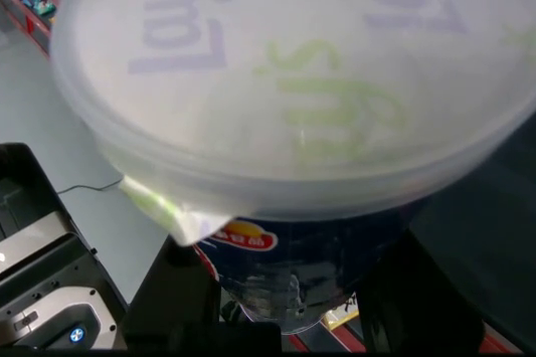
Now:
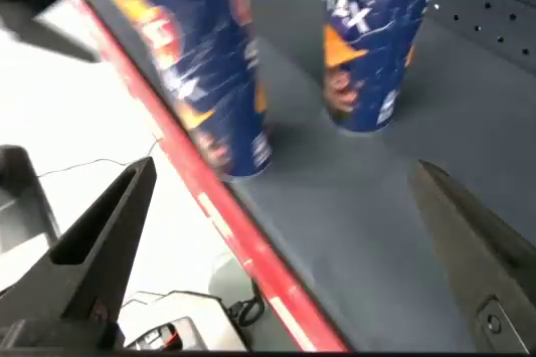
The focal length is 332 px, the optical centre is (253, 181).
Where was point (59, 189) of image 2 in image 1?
hidden
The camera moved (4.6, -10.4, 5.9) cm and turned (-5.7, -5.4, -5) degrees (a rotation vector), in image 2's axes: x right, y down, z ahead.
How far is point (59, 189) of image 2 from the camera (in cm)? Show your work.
Match in image 1: hidden, so can't triangulate
Depth ≈ 156.7 cm
